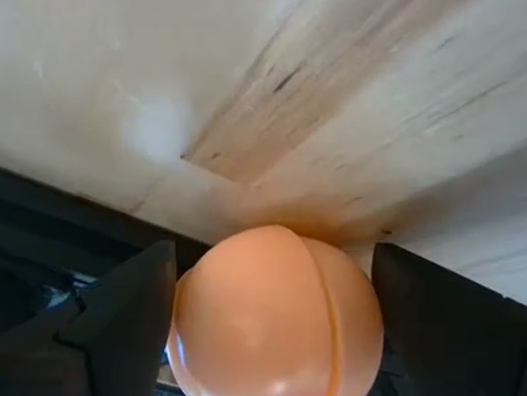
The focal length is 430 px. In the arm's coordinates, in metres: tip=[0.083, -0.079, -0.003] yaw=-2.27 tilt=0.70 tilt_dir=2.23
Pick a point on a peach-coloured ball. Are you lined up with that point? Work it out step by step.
Peach-coloured ball: pixel (272, 333)
Where the gripper would land, going straight down: (276, 260)
Gap right in the picture ≈ 0.000 m
Gap up in the picture ≈ 0.004 m
Picture right, in the arm's axes = (cos(yaw), sin(yaw)) = (cos(-2.27), sin(-2.27)) = (-0.644, -0.765)
Picture up, in the arm's axes = (-sin(yaw), cos(yaw)) = (0.765, -0.644)
Move = gap right × picture right + gap up × picture up = 0.000 × (-0.644, -0.765) + 0.004 × (0.765, -0.644) = (0.003, -0.003) m
Target = tip + move = (0.083, -0.079) + (0.003, -0.003) = (0.086, -0.082) m
Length of the move = √(0.003² + (-0.003)²) = 0.004 m
Lined up (within 0.02 m)? 0.004 < 0.02, so yes
